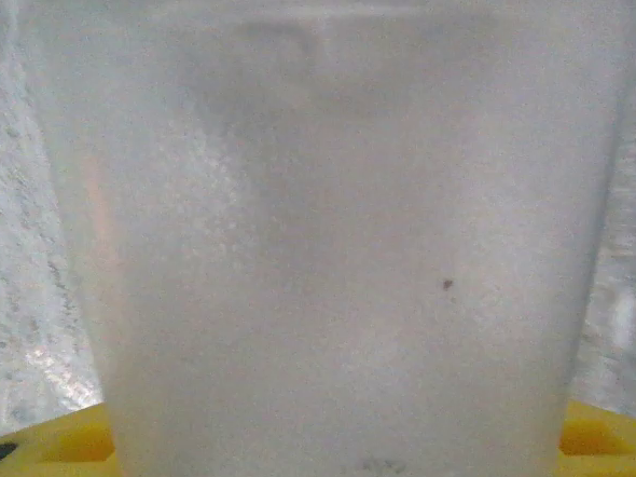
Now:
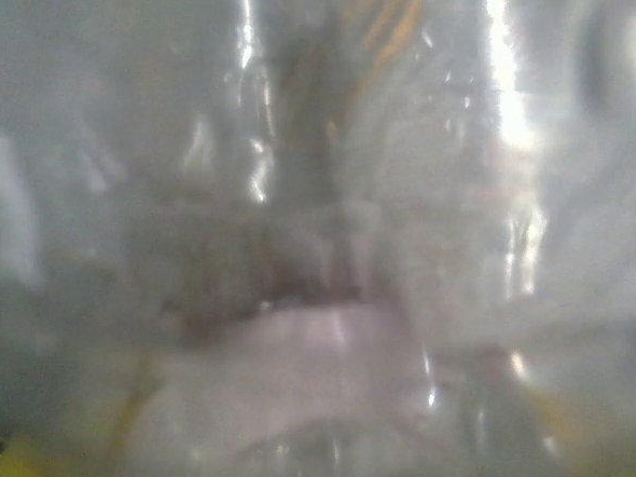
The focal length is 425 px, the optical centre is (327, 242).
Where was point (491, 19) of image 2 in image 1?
out of view
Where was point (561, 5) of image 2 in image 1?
out of view
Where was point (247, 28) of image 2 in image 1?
out of view
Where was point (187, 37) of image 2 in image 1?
out of view
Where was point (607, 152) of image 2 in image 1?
out of view
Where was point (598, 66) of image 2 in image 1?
out of view
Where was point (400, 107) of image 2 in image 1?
out of view
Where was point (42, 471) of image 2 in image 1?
on the gripper
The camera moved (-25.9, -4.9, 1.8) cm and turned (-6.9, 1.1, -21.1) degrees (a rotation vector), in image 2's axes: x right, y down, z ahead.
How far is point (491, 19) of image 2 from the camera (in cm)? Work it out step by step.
Match in image 1: out of view, so can't triangulate
Depth ≈ 7.9 cm
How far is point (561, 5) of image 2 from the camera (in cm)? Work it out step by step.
Match in image 1: out of view, so can't triangulate
Depth ≈ 8.0 cm
